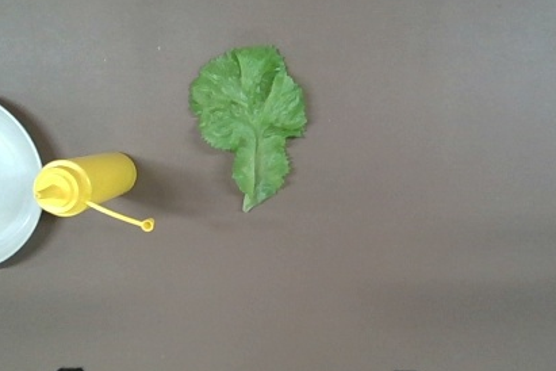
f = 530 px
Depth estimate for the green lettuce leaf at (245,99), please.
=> 54.6 centimetres
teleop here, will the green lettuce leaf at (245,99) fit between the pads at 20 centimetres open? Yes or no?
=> yes
